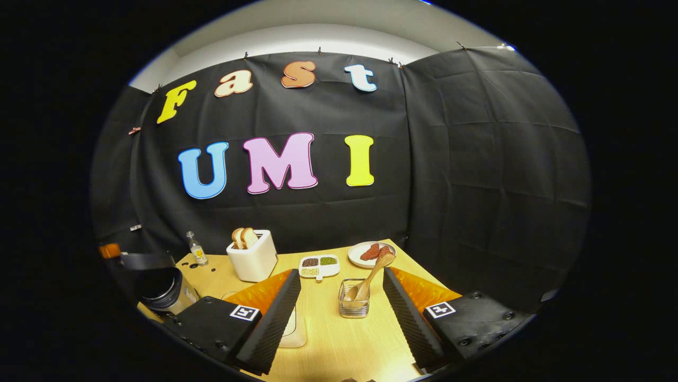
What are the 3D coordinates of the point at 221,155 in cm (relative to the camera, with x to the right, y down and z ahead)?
(-60.2, -23.3, 69.9)

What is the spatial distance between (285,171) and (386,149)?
0.600 m

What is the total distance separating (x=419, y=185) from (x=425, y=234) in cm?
36.2

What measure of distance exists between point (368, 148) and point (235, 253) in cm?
86.9

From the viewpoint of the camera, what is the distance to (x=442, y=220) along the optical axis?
87.6 centimetres

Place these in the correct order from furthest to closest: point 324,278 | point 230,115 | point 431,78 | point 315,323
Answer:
point 431,78 > point 230,115 > point 324,278 > point 315,323

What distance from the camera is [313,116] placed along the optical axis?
0.810 metres

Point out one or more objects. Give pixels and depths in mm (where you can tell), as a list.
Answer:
- yellow table (339,345)
- wooden spoon (371,275): 387 mm
- lid (145,261)
- small bottle (196,249)
- wire chopstick holder (355,305)

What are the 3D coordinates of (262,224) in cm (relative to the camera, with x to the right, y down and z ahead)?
(-39.9, 17.3, 81.3)

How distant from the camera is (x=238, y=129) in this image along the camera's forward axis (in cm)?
70.0

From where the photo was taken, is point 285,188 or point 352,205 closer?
point 285,188

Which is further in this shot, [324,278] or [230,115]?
[230,115]

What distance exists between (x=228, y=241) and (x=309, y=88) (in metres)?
1.067

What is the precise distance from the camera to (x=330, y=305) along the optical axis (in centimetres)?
40.1

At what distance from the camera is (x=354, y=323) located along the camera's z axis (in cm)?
32.0

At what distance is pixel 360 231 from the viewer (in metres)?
0.984

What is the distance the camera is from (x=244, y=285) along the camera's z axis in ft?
1.612

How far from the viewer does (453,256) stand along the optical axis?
792mm
